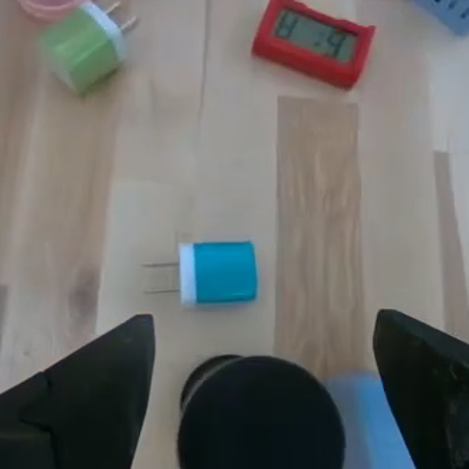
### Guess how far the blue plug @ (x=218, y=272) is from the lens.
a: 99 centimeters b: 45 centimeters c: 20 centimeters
c

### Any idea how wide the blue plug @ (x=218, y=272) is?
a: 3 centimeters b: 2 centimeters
a

